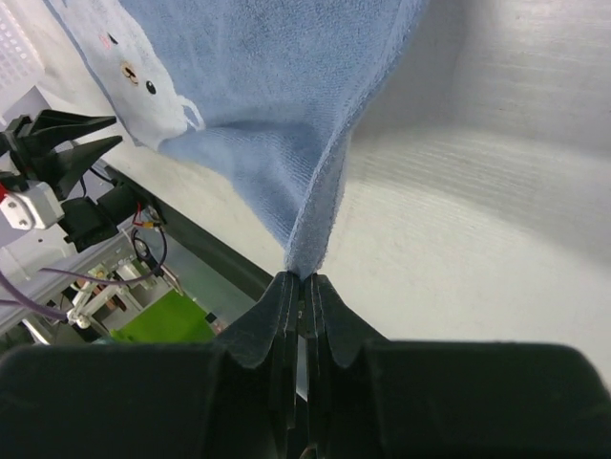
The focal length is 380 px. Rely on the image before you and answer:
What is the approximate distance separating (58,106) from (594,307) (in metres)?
0.896

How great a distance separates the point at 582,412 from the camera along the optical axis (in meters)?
0.029

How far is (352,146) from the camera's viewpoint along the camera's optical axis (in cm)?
21.6

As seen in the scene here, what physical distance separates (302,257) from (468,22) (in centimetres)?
10.2

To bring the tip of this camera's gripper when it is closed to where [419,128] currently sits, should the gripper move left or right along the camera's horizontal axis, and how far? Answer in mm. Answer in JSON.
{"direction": "right", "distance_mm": 57}

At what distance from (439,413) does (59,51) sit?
628mm

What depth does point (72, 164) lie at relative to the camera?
16.78 inches

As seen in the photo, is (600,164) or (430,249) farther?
(430,249)

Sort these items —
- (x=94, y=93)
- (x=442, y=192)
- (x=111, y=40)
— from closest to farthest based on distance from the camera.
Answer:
(x=442, y=192)
(x=111, y=40)
(x=94, y=93)

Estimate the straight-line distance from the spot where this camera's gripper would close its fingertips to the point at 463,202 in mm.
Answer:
95

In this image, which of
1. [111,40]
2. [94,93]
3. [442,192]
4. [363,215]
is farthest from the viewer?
[94,93]

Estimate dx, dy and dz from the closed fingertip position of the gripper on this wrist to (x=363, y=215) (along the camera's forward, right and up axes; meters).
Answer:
(0.103, 0.043, 0.027)

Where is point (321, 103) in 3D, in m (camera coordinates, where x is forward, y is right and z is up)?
(0.184, 0.009, 0.061)

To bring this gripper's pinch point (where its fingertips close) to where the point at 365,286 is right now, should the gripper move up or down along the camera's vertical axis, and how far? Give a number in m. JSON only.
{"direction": "down", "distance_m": 0.030}

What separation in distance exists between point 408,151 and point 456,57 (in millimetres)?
54

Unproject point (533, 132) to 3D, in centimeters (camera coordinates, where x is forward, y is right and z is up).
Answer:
(14.0, 8.7, 3.6)

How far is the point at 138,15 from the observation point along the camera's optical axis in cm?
27.3

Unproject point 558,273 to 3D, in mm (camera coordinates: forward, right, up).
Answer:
(173, 118, -21)

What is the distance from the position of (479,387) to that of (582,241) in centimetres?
16.1

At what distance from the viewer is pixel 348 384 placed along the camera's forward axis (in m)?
0.043

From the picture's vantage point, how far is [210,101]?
26.6cm

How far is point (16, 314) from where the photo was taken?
83.5 centimetres

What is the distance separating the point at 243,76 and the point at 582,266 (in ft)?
0.639

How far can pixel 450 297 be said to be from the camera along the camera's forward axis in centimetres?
24.3

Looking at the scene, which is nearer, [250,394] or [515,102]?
[250,394]

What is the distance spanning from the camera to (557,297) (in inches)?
7.18

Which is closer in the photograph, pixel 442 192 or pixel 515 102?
pixel 515 102
